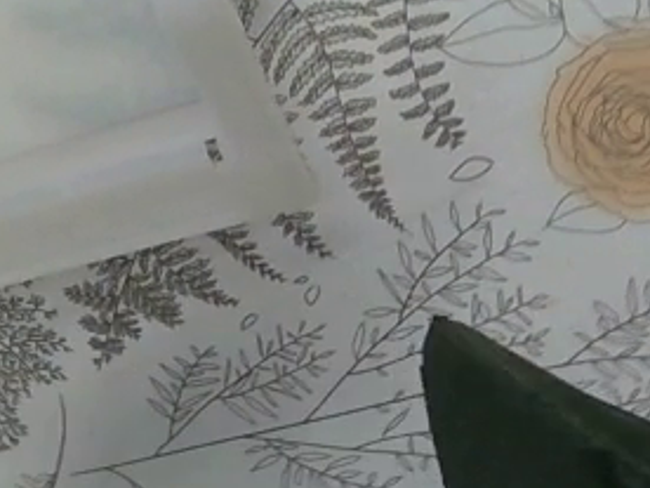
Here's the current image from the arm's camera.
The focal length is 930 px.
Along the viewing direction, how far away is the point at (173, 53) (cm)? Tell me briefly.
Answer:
Estimated at 20.9 cm.
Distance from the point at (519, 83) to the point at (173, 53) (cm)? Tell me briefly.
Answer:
About 7.7 cm apart.
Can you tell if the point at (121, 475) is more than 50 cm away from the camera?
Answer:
nope
